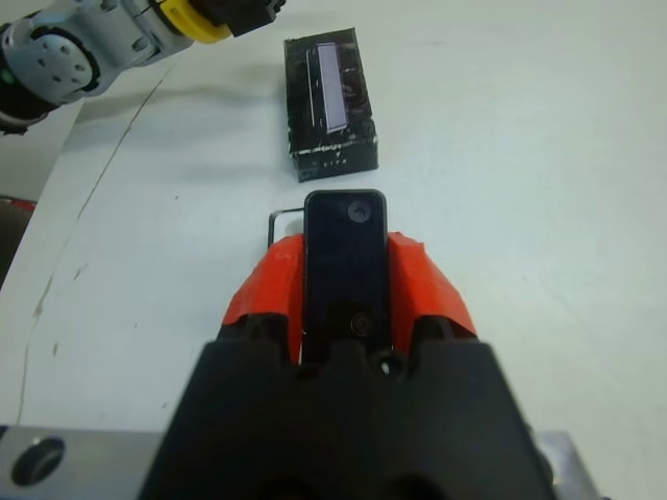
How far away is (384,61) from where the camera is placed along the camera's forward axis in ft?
0.795

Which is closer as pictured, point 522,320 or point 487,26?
point 522,320

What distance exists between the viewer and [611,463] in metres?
0.128

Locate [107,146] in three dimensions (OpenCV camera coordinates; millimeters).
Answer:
(-185, -97, 241)

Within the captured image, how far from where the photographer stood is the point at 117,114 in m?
0.256

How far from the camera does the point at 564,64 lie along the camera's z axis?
220 millimetres

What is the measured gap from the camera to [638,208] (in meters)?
0.171

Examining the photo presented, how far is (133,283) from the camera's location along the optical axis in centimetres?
18.9

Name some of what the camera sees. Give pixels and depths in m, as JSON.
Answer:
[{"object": "lid", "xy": [331, 73], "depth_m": 0.209}]

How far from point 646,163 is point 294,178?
8.50 inches

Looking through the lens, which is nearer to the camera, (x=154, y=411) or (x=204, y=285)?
(x=154, y=411)

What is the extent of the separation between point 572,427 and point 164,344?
20.5 centimetres

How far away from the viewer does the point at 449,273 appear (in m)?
0.169

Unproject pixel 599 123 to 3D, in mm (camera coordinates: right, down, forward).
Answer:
(164, -94, 197)

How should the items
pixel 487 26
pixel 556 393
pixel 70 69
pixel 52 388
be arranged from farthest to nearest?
1. pixel 487 26
2. pixel 70 69
3. pixel 52 388
4. pixel 556 393

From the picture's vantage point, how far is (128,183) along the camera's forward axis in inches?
8.76

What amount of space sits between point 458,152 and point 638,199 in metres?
0.104

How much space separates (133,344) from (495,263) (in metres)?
0.205
